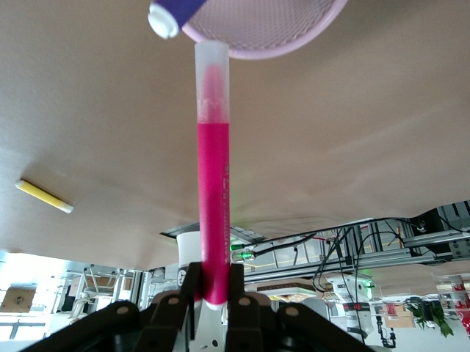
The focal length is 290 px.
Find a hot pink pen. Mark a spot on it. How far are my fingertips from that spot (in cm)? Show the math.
Where the fingertips would meet: at (218, 280), depth ≈ 16.4 cm
Hot pink pen: at (211, 51), depth ≈ 11.9 cm
Ahead = object depth - fingertip depth = 11.9 - 16.4 = -4.5 cm
Right of the fingertips ≈ 0.0 cm
Down from the fingertips ≈ -11.3 cm
Total distance = sqrt(ahead^2 + right^2 + down^2) = sqrt((-4.5)^2 + 0.0^2 + (-11.3)^2) = 12.2 cm
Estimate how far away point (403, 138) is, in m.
0.376
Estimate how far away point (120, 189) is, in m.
0.530
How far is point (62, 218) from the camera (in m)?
0.680
